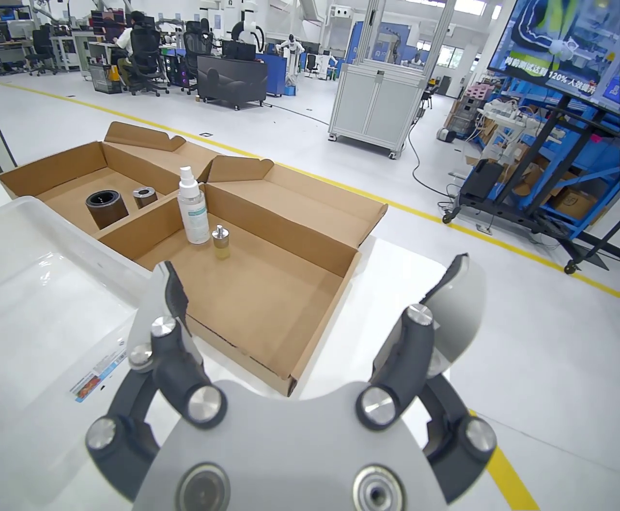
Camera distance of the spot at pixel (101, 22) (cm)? Seen from the camera, the spot at pixel (101, 22) lies at a depth of 315.5 centimetres.
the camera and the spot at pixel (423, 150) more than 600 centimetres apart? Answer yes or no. no
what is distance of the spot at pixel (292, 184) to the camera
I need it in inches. Seen from the camera, the spot at pixel (292, 184) lies at a depth of 24.4 inches.
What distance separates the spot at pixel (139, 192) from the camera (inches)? Seen from the camera, the spot at pixel (139, 192) lies at a depth of 17.1 inches.
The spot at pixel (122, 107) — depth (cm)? The camera sees the spot at pixel (122, 107) at a depth of 292.0 centimetres.
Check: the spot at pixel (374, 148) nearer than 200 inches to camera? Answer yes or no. yes
